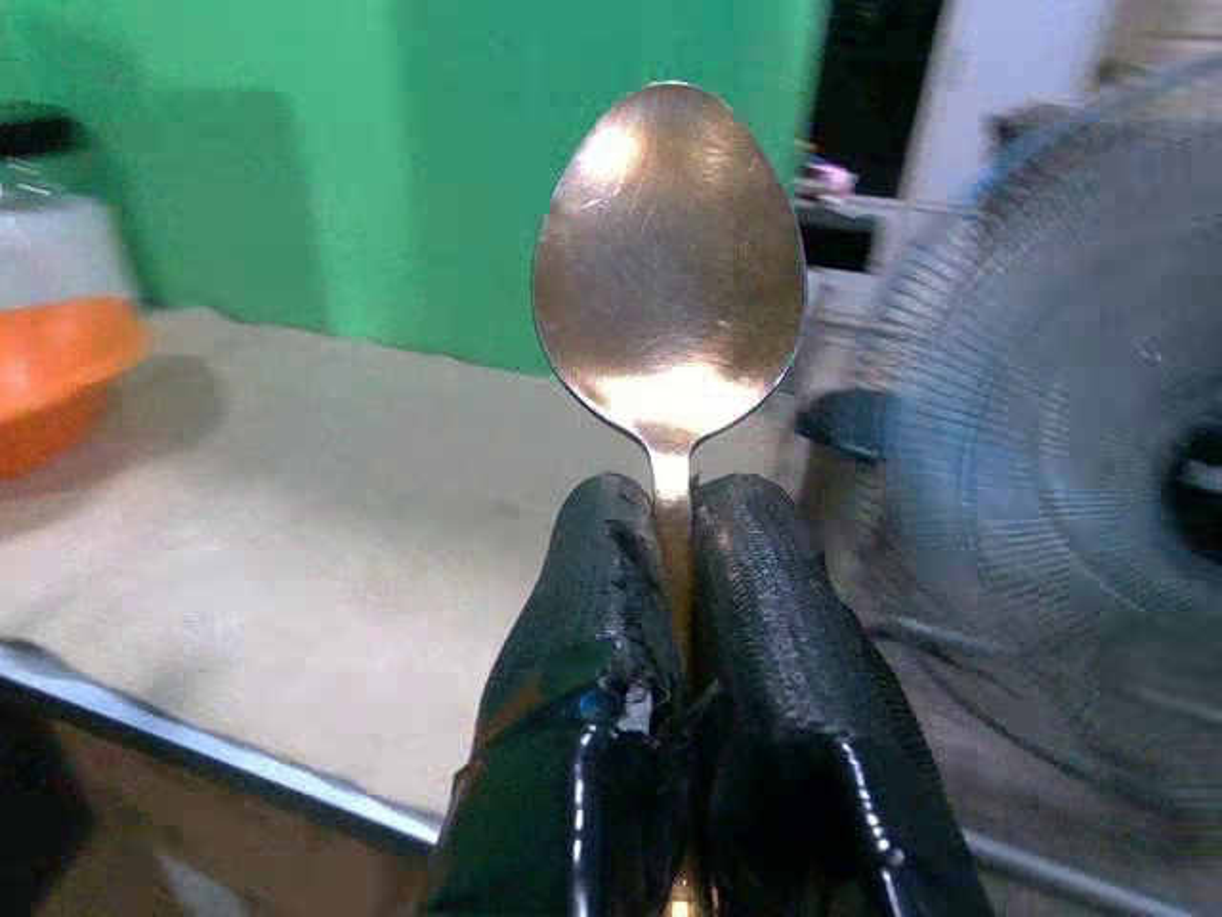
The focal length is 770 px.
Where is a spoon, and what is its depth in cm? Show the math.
Location: (669, 256)
Edges: (538, 332), (758, 402)
Span in the image = sqrt((758 - 538)**2 + (402 - 332)**2) = 231 px
Real span ~ 3.6 cm
Distance from the camera = focal length * real span / span in the image = 770 * 3.6 / 231 = 12.0 cm
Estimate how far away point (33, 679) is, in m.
0.310
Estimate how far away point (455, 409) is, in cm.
51.5
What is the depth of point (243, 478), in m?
0.436
